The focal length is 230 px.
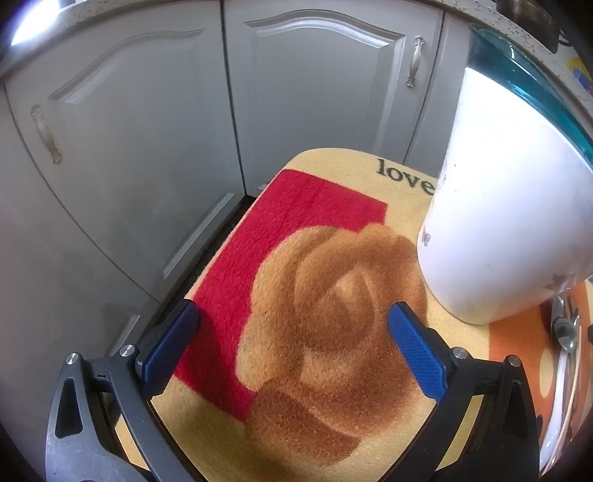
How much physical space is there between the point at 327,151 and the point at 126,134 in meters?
0.355

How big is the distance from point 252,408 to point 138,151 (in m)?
0.445

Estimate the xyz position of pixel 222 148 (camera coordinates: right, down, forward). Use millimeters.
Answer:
(-197, -261, 576)

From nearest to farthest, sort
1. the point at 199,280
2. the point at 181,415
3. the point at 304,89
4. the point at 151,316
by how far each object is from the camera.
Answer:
the point at 181,415
the point at 199,280
the point at 304,89
the point at 151,316

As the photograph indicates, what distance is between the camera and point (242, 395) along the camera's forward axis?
82mm

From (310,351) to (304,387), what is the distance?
0.056 feet

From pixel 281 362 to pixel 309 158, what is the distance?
0.509ft

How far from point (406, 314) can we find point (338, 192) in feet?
0.315

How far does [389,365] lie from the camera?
90mm

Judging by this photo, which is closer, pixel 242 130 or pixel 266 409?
pixel 266 409

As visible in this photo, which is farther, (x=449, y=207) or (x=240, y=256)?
(x=240, y=256)

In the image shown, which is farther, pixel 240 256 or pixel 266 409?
pixel 240 256

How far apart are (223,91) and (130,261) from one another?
46.3 cm

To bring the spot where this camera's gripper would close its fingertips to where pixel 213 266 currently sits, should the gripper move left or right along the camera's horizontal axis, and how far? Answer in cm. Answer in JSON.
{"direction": "left", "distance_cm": 4.4}

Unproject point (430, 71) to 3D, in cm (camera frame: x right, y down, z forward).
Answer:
(24.3, -30.4, 26.4)

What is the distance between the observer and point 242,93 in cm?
46.7

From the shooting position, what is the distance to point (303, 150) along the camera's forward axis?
1.766 feet

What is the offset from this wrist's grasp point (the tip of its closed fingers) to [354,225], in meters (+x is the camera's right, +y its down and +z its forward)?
(0.039, -0.045, 0.008)

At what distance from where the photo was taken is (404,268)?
0.122 meters

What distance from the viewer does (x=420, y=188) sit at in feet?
0.552

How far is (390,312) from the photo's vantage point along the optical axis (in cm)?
10.3

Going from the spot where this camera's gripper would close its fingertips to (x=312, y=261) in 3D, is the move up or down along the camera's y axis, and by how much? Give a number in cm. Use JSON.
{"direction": "up", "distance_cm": 2.4}

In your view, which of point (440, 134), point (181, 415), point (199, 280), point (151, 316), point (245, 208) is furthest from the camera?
point (245, 208)

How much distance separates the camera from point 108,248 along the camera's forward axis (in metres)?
0.338

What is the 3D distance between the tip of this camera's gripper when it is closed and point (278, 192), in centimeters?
7.4

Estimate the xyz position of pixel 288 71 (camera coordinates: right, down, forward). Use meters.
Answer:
(-0.011, -0.361, 0.385)

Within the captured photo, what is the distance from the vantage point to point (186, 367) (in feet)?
0.288
